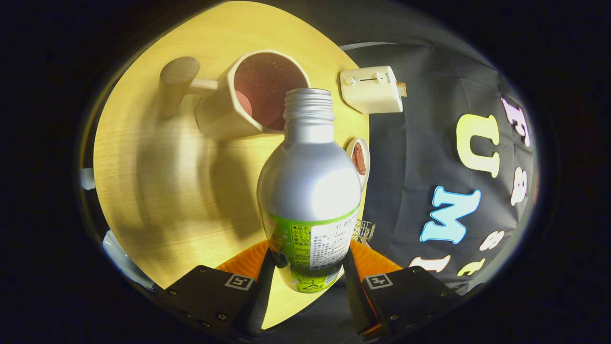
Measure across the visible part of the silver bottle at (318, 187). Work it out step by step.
True size ≈ 5.8 cm
Endpoints: (257, 200), (358, 179)
Apparent size = √((358 - 257)² + (200 - 179)²) = 103 px
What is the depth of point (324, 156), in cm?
7.8
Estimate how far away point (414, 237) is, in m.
0.624
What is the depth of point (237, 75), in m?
0.138
